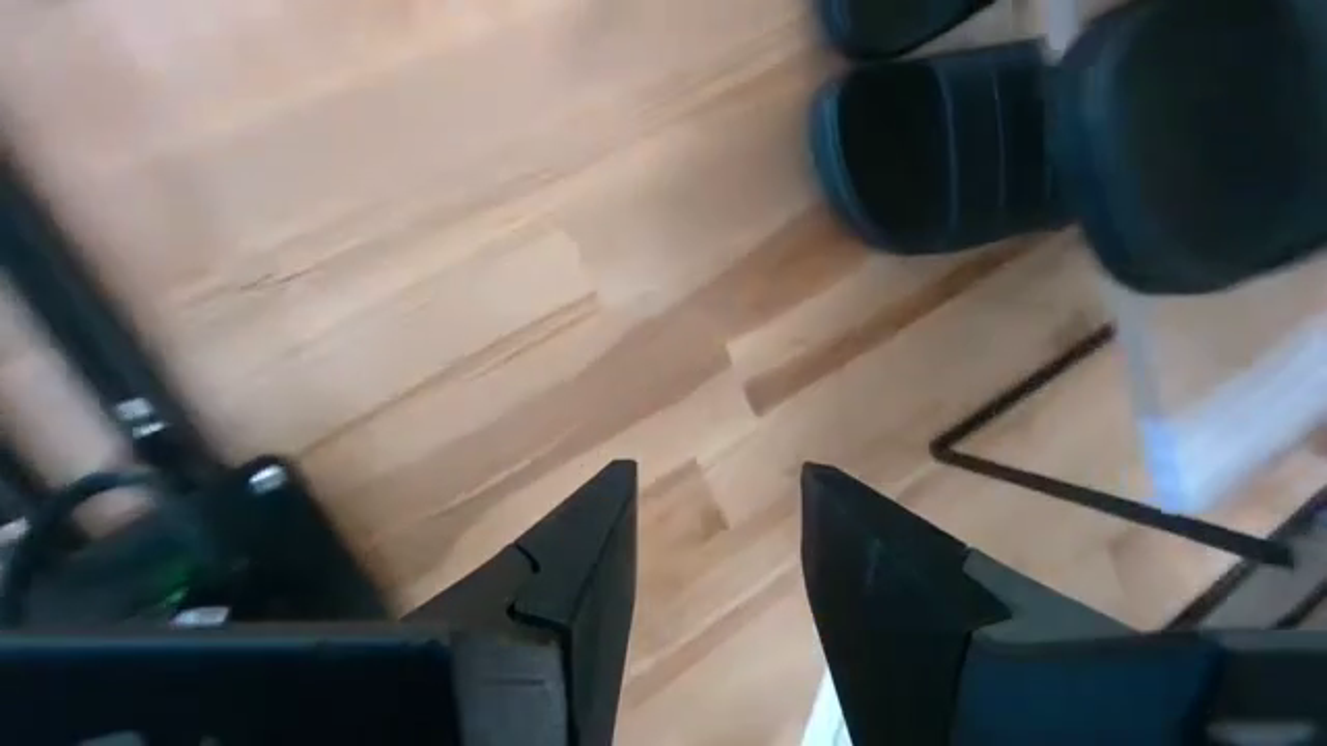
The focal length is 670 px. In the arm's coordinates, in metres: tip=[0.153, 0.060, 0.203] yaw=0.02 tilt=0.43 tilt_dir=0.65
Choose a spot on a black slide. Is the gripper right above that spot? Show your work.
Black slide: at (1191, 79)
Going straight down, the gripper lands at: (527, 377)
Offset right in the image ≈ 0.176 m
Offset up in the image ≈ 0.099 m
Image right, in the arm's axes = (cos(yaw), sin(yaw)) = (cos(0.02), sin(0.02)) = (1.000, 0.020)
Image up, in the arm's axes = (-sin(yaw), cos(yaw)) = (-0.020, 1.000)
Move = offset right × image right + offset up × image up = 0.176 × (1.000, 0.020) + 0.099 × (-0.020, 1.000) = (0.174, 0.103) m
Target = tip + move = (0.153, 0.060) + (0.174, 0.103) = (0.327, 0.163) m
Length of the move = √(0.174² + 0.103²) = 0.202 m
Lined up (within 0.02 m)? 0.202 ≥ 0.02, so no
